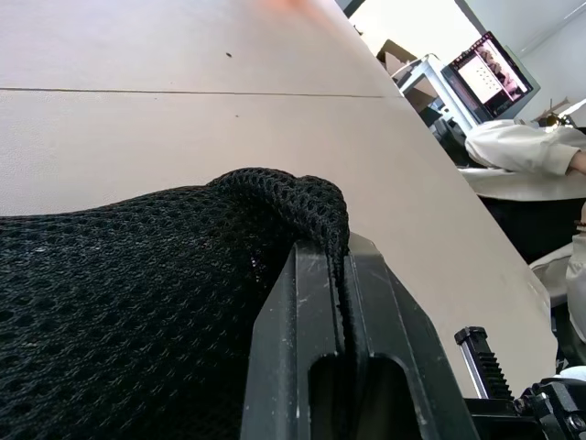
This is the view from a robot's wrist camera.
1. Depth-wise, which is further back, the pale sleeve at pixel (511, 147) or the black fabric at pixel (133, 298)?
the pale sleeve
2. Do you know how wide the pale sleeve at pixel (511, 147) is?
approximately 4.6 in
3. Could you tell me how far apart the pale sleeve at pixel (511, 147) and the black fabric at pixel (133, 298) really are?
approximately 40.3 in
